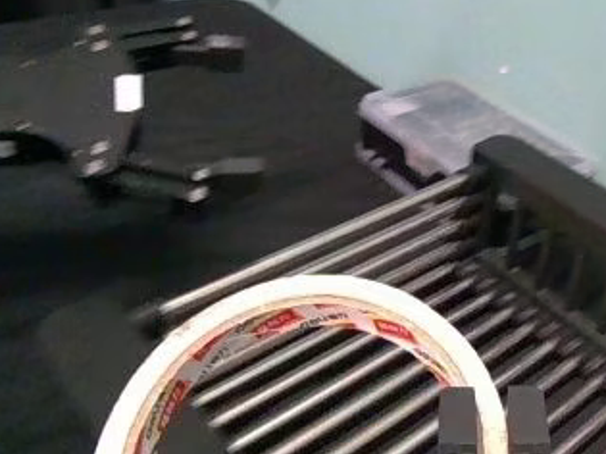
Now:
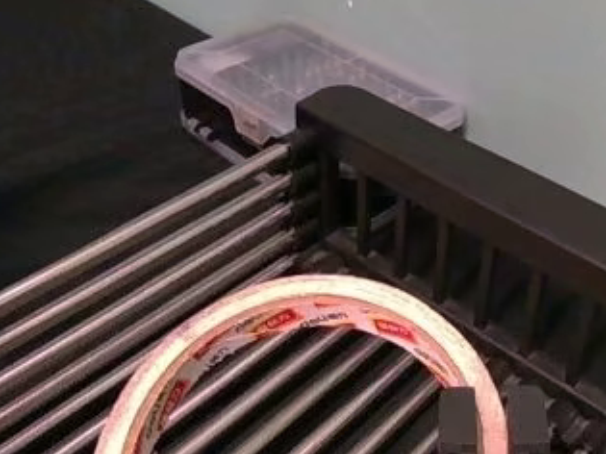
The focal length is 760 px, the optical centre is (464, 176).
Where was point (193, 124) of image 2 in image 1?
[369, 154]
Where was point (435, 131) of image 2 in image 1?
[575, 177]
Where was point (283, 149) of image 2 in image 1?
[459, 180]
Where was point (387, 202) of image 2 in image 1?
[535, 229]
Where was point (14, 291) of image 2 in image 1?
[281, 257]
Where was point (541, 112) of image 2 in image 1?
out of view
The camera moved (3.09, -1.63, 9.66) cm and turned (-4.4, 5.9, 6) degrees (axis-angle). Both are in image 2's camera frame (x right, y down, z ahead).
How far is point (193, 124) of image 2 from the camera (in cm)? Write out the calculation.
Match in image 1: (369, 154)
Lens distortion: small
Corrected for the turn = (369, 154) rotated by (4.4, -5.9, -6) degrees = (283, 109)
Shift in x = 283 - 193 = 90 px
Pixels from centre = 283 - 464 = -181 px
Depth = (focal length * move right - pixels from centre * move ahead) / shift = (760 * 3.09 - (-181) * 9.66) / 90 = (2348.4 - (-1748.46)) / 90 = 4096.86 / 90 = 45.5 cm
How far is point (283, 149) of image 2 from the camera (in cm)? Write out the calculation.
Match in image 1: (459, 180)
Lens distortion: small
Corrected for the turn = (459, 180) rotated by (4.4, -5.9, -6) degrees = (378, 126)
Shift in x = 378 - 283 = 95 px
Pixels from centre = 378 - 464 = -86 px
Depth = (focal length * move right - pixels from centre * move ahead) / shift = (760 * 3.09 - (-86) * 9.66) / 95 = (2348.4 - (-830.76)) / 95 = 3179.16 / 95 = 33.5 cm
